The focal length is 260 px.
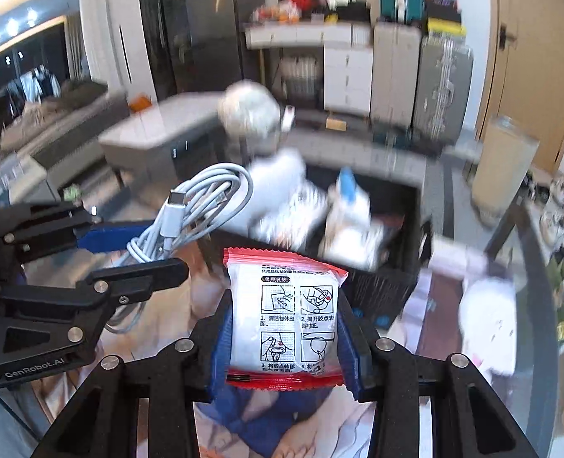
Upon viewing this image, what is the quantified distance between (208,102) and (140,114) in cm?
42.9

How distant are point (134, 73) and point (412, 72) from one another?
2.99 meters

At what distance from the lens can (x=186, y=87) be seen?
2.20m

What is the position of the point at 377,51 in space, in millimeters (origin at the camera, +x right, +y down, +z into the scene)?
(593, -1110, 1239)

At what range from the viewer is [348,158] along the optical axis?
1.309 feet

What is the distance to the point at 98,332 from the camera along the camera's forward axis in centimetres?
7.8

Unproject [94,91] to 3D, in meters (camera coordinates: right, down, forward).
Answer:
(-1.344, -0.999, 1.278)

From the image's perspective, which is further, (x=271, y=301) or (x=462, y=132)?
(x=462, y=132)

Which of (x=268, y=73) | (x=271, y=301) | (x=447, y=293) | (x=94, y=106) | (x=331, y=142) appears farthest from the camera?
(x=268, y=73)

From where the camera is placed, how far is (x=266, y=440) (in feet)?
0.43

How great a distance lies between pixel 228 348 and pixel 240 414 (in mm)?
104

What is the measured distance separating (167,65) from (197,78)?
1.978ft

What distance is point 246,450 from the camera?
12.5cm

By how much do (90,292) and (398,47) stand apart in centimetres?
173.8

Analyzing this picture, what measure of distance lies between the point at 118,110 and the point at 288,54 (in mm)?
1349

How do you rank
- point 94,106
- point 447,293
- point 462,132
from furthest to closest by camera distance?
point 462,132
point 94,106
point 447,293

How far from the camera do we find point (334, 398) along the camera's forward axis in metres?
0.15

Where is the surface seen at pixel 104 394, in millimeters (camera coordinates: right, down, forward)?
(-49, 45, 47)

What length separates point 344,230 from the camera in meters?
0.19

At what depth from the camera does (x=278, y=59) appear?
1848 mm

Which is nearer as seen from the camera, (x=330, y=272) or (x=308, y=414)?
(x=330, y=272)

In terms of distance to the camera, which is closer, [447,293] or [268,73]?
[447,293]

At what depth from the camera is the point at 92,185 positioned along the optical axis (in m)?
1.28
